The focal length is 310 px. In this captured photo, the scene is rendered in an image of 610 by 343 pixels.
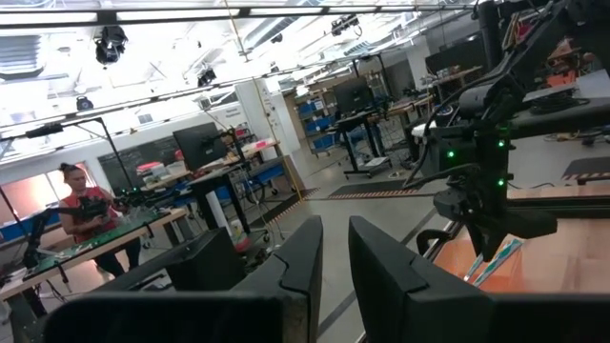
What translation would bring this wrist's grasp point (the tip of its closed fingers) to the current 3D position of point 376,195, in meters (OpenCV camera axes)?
(0.867, 0.253, 3.810)

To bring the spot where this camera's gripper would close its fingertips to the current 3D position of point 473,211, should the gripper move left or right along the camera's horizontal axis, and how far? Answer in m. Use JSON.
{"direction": "right", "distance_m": 0.234}

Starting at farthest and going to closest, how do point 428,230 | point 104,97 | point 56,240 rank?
point 104,97
point 56,240
point 428,230

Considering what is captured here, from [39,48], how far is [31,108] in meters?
0.883

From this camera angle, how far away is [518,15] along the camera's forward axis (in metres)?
0.986

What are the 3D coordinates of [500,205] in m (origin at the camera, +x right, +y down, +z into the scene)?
(0.284, 0.046, 0.451)

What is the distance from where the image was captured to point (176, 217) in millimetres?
2658

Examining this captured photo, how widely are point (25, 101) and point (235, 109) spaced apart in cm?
277.4

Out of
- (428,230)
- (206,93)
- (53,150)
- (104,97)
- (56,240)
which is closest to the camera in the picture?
(428,230)

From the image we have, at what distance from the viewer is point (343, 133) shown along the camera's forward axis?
487.9 centimetres

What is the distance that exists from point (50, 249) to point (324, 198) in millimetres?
3162

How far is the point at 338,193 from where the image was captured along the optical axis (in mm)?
4566

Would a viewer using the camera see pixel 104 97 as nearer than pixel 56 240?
No

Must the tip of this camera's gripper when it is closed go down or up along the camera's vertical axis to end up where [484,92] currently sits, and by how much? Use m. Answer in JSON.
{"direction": "up", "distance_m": 0.137}

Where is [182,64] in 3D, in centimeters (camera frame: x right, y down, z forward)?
(-199.9, -175.7, 490.1)

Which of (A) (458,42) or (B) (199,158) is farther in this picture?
(A) (458,42)

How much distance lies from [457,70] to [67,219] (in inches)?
229.63

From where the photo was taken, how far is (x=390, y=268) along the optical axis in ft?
0.225

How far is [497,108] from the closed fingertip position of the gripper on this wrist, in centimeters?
42.8

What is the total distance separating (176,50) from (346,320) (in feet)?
14.717

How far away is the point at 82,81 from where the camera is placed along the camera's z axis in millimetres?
4077

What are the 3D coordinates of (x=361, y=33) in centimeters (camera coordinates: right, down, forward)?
(95.9, -250.1, 547.1)

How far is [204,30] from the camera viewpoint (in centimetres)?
445.3

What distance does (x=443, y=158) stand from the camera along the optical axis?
17.35 inches

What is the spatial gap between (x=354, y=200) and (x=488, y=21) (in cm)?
316.5

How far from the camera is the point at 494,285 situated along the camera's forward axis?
0.507m

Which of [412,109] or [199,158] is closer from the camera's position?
[199,158]
